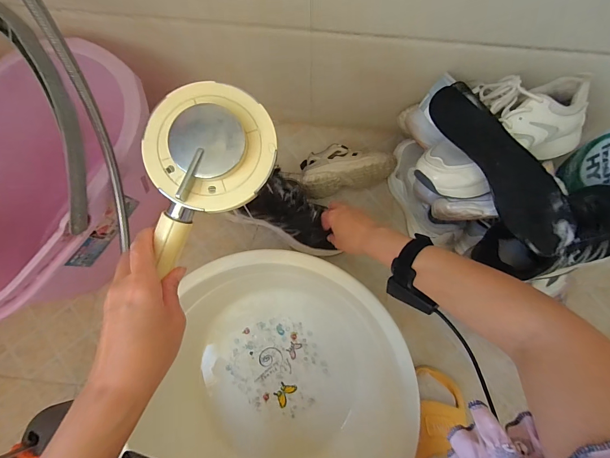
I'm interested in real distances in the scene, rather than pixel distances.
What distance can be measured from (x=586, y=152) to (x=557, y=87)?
0.635 ft

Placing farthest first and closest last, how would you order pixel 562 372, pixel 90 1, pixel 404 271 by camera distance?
pixel 90 1, pixel 404 271, pixel 562 372

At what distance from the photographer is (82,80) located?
0.35 m

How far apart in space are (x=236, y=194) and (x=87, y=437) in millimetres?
200

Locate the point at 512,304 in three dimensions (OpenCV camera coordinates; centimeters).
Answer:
(19.1, 7.0, 29.0)

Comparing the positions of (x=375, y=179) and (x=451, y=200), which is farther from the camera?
(x=375, y=179)

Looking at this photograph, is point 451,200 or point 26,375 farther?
point 26,375

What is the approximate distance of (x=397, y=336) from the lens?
18.76 inches

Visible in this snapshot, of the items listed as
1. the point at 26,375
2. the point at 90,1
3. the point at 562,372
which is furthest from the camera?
the point at 26,375

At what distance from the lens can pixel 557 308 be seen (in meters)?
0.28

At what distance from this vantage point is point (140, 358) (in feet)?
0.77

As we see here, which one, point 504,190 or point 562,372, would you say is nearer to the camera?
point 562,372

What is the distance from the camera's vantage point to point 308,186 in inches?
24.58

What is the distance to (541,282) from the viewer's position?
56.3cm

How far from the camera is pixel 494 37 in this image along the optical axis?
1.449 ft

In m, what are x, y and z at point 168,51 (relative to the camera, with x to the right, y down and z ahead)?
(-0.232, -0.302, 0.535)

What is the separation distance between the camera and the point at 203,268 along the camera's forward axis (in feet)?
1.62

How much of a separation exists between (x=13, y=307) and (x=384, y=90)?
2.186 feet

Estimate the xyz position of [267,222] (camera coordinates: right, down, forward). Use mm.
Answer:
(-74, -13, 620)

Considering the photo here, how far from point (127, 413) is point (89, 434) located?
0.02 metres

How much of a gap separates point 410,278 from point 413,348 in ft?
1.08

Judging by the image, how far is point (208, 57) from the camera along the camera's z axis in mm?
550

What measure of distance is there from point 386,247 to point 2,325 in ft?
2.53
